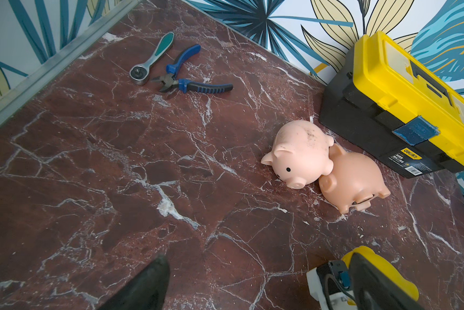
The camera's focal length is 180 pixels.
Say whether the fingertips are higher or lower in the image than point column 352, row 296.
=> The fingertips are higher in the image.
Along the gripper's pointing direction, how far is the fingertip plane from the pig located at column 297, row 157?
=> Roughly 0.200m ahead of the tips.
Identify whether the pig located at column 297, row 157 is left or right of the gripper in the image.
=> From what I can see, right.
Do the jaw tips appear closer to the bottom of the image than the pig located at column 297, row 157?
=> Yes.
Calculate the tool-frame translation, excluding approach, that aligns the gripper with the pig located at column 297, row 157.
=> Move the gripper 0.064m right and 0.045m down.
